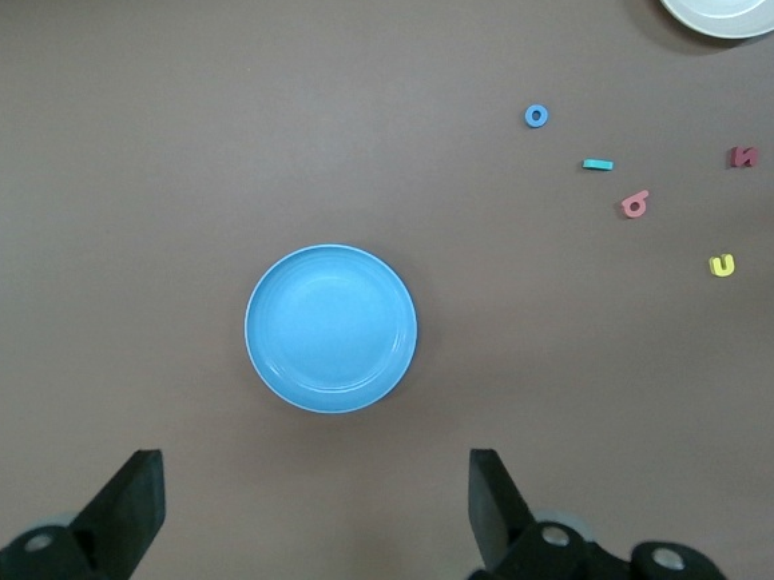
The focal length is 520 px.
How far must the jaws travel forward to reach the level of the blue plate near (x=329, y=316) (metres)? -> ~0.445 metres
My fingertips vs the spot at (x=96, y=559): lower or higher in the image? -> higher
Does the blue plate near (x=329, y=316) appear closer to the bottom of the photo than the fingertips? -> no
